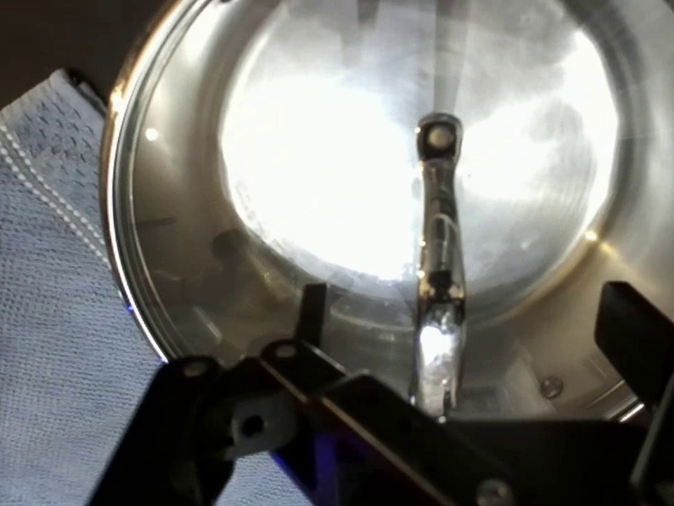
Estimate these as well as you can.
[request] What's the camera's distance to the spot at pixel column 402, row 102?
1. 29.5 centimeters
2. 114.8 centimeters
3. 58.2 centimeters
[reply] 1
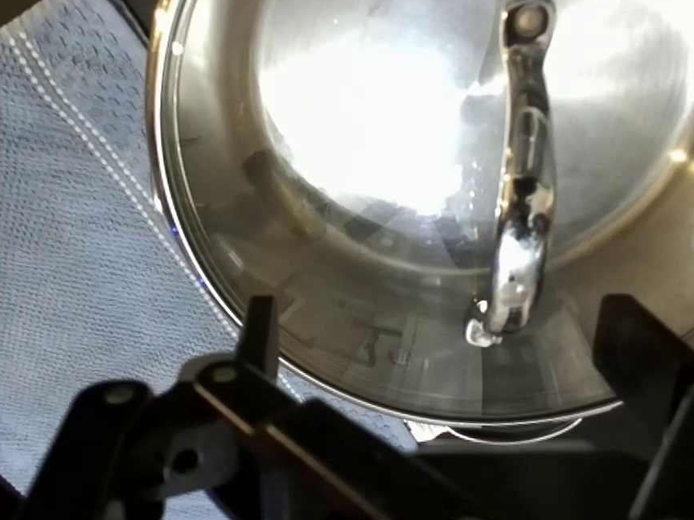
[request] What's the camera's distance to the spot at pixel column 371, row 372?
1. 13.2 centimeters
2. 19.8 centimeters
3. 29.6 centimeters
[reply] 3
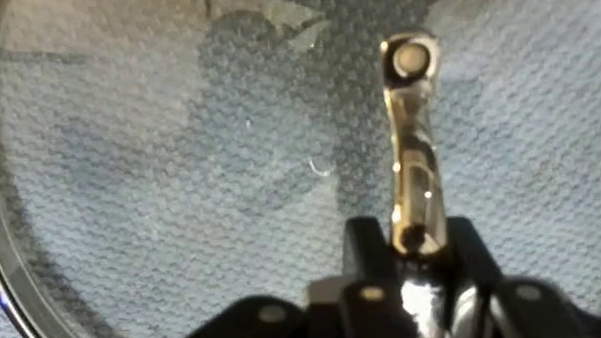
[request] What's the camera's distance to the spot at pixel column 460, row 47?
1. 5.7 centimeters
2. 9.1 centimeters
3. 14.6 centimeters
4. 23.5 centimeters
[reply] 4
